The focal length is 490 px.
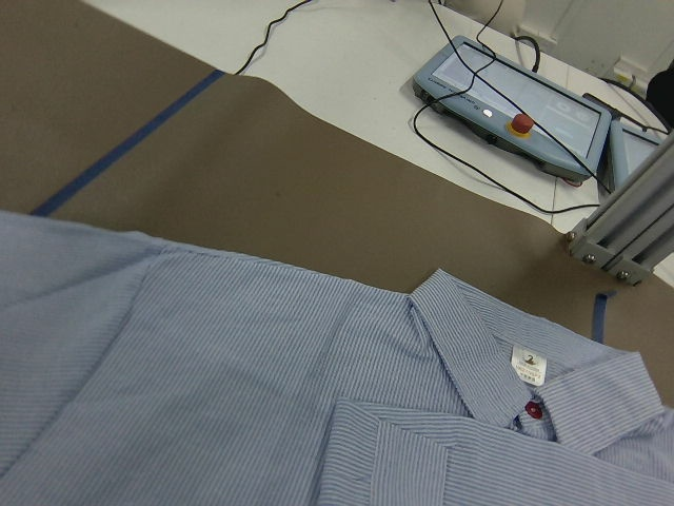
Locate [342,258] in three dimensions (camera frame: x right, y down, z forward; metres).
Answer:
(0.003, 0.006, 0.368)

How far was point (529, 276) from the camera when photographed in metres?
0.410

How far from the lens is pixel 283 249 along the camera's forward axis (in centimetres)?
35.9

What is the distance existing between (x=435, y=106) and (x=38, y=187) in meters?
0.561

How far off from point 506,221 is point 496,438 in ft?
0.694

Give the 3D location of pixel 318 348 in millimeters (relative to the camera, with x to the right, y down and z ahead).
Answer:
(-13, 61, 309)

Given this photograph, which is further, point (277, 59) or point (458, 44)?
point (458, 44)

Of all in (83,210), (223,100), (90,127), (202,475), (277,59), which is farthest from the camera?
(277,59)

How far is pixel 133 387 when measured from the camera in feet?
0.875

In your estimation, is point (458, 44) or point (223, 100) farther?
point (458, 44)

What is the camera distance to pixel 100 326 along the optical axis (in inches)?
10.99

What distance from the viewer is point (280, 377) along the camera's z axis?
29.3cm

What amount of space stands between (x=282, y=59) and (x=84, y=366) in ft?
1.885

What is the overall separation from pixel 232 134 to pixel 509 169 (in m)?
0.435

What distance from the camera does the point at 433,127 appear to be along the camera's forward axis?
2.343ft

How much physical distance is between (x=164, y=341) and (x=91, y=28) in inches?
13.61

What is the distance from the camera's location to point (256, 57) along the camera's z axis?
705 millimetres

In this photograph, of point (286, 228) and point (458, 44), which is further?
point (458, 44)

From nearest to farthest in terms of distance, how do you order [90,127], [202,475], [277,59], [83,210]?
[202,475]
[83,210]
[90,127]
[277,59]

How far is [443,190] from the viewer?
1.485 ft

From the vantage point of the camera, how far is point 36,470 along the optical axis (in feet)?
0.755

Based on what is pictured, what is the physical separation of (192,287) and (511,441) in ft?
0.731

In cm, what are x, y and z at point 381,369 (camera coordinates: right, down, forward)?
(2.8, 7.6, 31.5)
